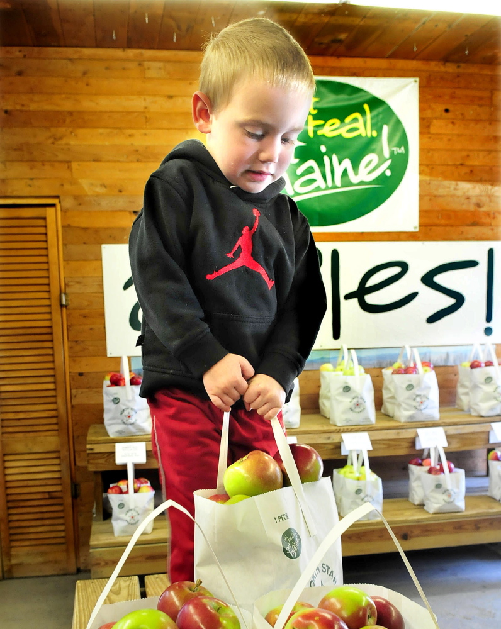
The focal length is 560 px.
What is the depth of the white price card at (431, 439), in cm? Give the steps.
Opposite edges: (415, 445), (447, 443)
Real size ≈ 15.6 cm
Size in the image = √((447 - 415)² + (445 - 443)²) = 32 px
Depth = focal length × real size / size in the image = 560 × 15.6 / 32 = 273.0 cm
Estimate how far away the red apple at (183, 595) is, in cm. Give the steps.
Opposite edges: (158, 610), (200, 580)
Real size ≈ 6.3 cm
Size in the image = √((200 - 158)² + (610 - 580)²) = 52 px
Depth = focal length × real size / size in the image = 560 × 6.3 / 52 = 67.8 cm
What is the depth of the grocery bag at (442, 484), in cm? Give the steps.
Opposite edges: (440, 446), (443, 512)
Real size ≈ 32.3 cm
Size in the image = √((443 - 440)² + (512 - 446)²) = 66 px
Depth = focal length × real size / size in the image = 560 × 32.3 / 66 = 274.1 cm
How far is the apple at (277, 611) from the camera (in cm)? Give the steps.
Opposite edges: (267, 622), (307, 603)
Real size ≈ 5.2 cm
Size in the image = √((307 - 267)² + (622 - 603)²) = 44 px
Depth = focal length × real size / size in the image = 560 × 5.2 / 44 = 66.2 cm
